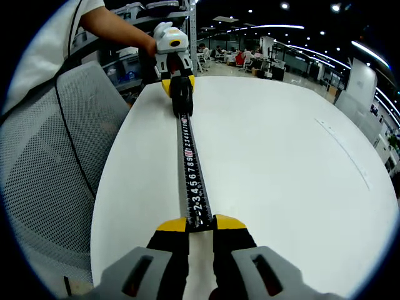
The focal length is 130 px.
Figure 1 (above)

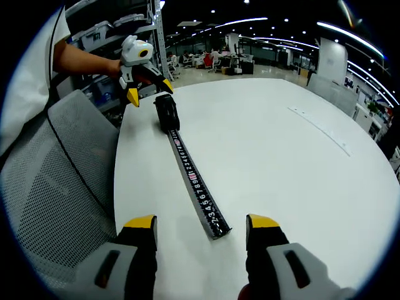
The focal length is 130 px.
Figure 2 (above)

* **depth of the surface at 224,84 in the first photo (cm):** 48.1
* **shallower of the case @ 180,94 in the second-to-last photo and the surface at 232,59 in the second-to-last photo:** case @ 180,94 in the second-to-last photo
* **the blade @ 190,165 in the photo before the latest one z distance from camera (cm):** 17.3
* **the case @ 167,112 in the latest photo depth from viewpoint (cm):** 29.1
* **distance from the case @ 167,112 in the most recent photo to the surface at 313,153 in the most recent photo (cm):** 36.4
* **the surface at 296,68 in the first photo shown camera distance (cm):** 390.5
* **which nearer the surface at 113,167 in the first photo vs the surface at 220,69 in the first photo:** surface at 113,167 in the first photo
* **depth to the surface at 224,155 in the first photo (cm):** 20.3
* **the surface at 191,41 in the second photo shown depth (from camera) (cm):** 433.5
